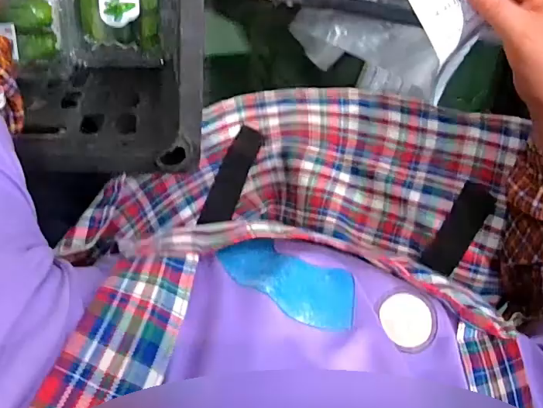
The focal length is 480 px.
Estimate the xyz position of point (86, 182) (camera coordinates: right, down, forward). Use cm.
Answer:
(-14.5, -1.6, 35.3)

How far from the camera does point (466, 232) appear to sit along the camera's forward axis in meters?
0.387

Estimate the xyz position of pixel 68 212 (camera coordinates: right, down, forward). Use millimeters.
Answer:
(-154, 9, 341)

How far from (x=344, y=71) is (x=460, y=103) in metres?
0.190

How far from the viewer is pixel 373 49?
0.522 metres

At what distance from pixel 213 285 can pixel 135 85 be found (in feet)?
1.011

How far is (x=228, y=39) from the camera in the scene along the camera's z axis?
0.587m

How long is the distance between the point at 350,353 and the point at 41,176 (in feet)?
0.879

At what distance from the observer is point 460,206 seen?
390 millimetres

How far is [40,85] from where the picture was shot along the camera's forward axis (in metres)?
0.477

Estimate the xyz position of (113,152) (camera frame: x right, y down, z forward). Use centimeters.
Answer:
(-12.7, -4.1, 36.7)

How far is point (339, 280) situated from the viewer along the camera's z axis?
10.11 inches

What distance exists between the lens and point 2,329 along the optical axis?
13.7 cm

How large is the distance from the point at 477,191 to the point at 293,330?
0.777 ft

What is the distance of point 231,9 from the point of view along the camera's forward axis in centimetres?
55.4

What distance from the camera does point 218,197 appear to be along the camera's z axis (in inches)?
18.82
